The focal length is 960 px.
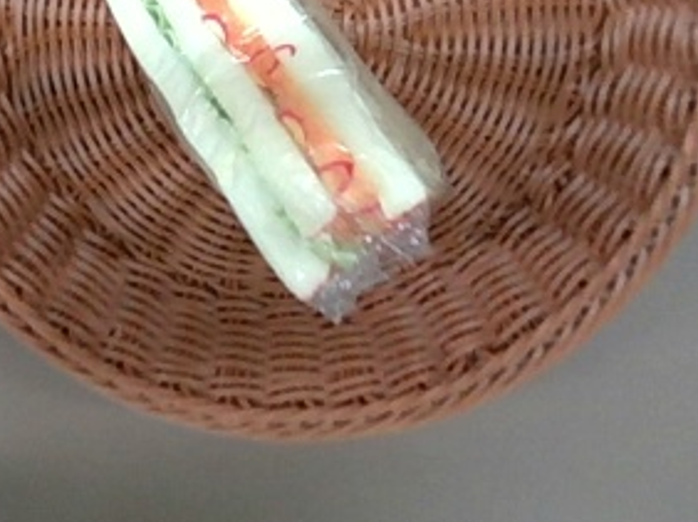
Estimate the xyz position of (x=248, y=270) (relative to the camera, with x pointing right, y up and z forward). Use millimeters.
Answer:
(-41, -4, 387)

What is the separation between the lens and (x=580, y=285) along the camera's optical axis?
355mm

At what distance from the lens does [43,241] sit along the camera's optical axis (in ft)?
1.18

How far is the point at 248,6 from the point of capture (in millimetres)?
282

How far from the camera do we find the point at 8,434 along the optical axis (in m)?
0.42

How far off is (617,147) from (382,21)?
0.309 ft

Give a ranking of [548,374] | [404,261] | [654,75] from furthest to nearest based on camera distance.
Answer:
1. [548,374]
2. [654,75]
3. [404,261]

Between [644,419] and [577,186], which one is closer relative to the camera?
[577,186]

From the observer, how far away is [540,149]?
0.37 metres

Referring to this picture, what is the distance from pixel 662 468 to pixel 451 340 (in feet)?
0.44

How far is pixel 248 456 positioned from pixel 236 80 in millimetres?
207

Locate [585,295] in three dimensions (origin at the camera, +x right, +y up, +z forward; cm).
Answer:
(8.1, -1.2, 34.9)

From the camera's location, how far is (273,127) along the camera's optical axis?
270mm

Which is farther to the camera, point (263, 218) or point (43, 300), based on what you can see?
point (43, 300)

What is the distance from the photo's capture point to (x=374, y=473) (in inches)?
17.23

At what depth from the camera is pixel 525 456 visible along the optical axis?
438 millimetres

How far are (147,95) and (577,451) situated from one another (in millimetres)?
242

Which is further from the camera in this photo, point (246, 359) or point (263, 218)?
point (246, 359)

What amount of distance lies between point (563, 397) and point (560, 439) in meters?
0.02

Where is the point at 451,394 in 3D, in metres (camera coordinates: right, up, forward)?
(0.036, -0.049, 0.362)

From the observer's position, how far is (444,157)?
1.213 feet

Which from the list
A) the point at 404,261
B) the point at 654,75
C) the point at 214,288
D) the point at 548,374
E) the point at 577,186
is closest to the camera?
the point at 404,261
